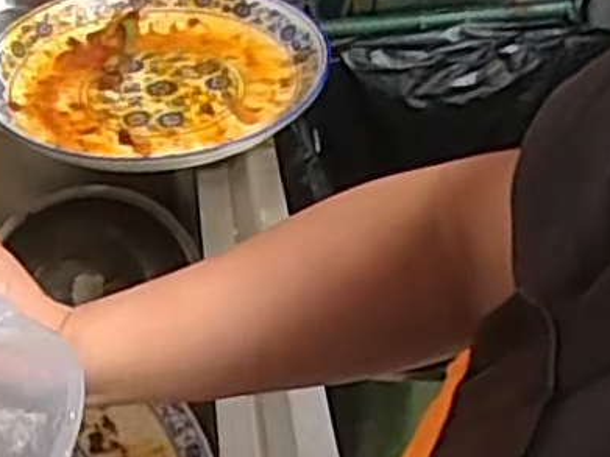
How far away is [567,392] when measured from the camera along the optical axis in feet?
0.906

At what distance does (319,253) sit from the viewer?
44.0 cm

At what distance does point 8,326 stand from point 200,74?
21.68 inches

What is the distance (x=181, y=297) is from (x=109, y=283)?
0.502 metres

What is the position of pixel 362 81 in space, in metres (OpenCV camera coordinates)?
(0.065, -0.180, 1.188)

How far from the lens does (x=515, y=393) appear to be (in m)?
0.292

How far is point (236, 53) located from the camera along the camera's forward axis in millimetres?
899

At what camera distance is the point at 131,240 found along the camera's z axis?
94.7 cm

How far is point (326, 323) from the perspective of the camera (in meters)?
0.441

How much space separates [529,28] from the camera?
1.226 m

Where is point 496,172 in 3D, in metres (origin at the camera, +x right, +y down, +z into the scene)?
(0.081, -0.026, 0.444)

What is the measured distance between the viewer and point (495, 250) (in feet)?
1.443

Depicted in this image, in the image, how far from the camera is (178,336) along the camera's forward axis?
44.1 centimetres

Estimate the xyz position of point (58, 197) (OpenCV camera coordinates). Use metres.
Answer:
(-0.218, -0.026, 0.820)
